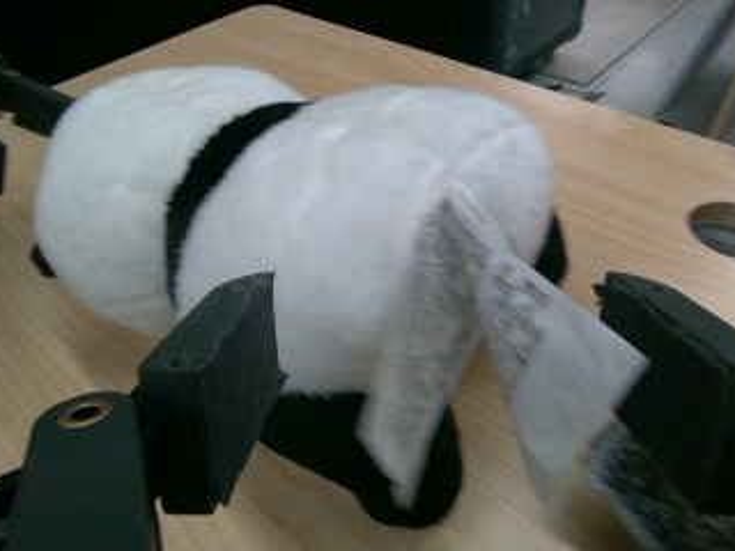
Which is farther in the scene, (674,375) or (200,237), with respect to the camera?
(200,237)

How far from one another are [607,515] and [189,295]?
17.3 cm

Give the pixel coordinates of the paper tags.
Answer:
(485,334)

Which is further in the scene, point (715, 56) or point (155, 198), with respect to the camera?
point (715, 56)

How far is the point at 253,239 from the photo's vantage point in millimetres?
158

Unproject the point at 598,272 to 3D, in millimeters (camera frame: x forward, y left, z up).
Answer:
(262, -125, 2)

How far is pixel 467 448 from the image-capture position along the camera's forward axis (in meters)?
0.206

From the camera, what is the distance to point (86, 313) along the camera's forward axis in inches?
11.15

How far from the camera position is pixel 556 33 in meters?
1.618

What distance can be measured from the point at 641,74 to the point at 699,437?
76.08 inches

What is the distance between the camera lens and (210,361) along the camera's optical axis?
0.070 m

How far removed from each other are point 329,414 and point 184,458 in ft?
0.296

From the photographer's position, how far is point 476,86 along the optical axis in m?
0.412

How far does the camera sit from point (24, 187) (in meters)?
0.378

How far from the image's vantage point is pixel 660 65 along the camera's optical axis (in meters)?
1.659

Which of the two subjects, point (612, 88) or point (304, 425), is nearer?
point (304, 425)

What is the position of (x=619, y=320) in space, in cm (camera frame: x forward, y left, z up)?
(8.9, -4.6, -0.8)

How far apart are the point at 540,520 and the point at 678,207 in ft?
0.686
